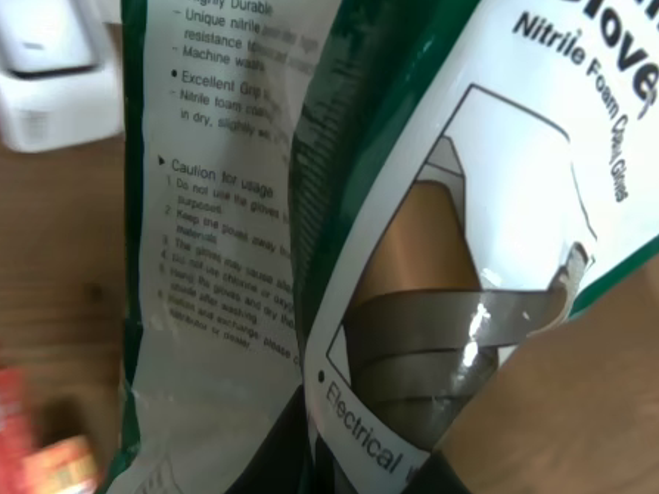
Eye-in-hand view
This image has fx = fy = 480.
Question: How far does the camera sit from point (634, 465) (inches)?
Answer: The depth is 22.6 inches.

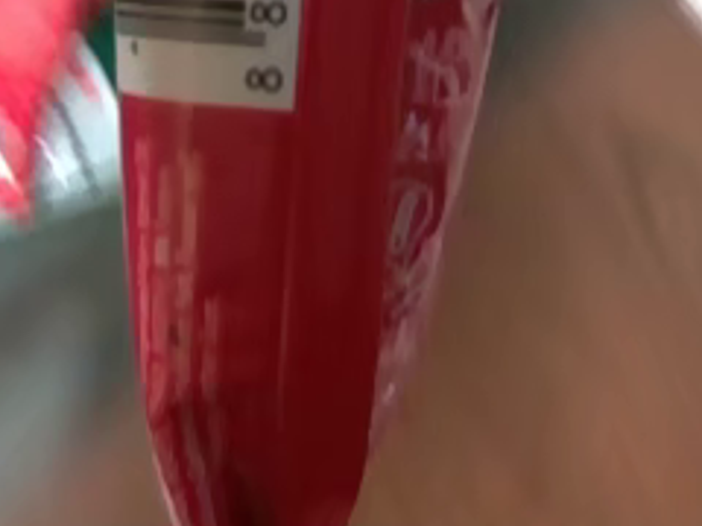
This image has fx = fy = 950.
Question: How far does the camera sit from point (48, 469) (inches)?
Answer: The depth is 16.3 inches.

